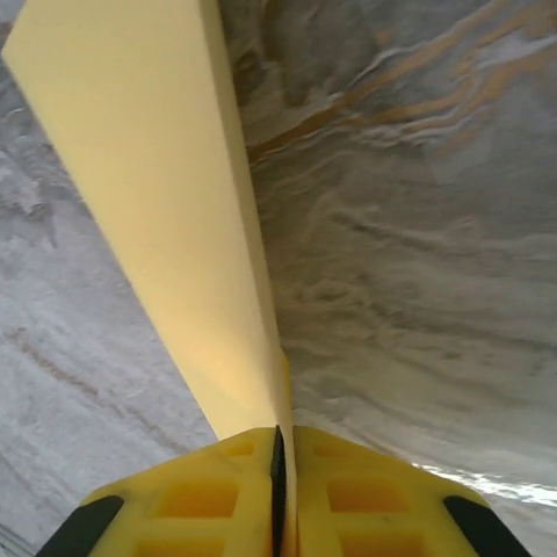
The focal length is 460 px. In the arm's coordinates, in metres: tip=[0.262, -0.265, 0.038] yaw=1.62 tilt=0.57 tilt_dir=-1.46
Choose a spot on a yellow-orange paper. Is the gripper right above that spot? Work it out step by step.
Yellow-orange paper: pixel (160, 197)
Spot straight below the gripper: (334, 386)
Error right in the image ≈ -0.051 m
Error up in the image ≈ 0.039 m
Image right, in the arm's axes = (cos(yaw), sin(yaw)) = (cos(1.62), sin(1.62)) = (-0.049, 0.999)
Image up, in the arm's axes = (-sin(yaw), cos(yaw)) = (-0.999, -0.049)
Move = error right · image right + error up · image up = -0.051 · (-0.049, 0.999) + 0.039 · (-0.999, -0.049) = (-0.036, -0.053) m
Target = tip + move = (0.262, -0.265) + (-0.036, -0.053) = (0.226, -0.318) m
Distance to move = √((-0.036)² + (-0.053)²) = 0.064 m
Lined up (within 0.02 m)? 0.064 ≥ 0.02, so no
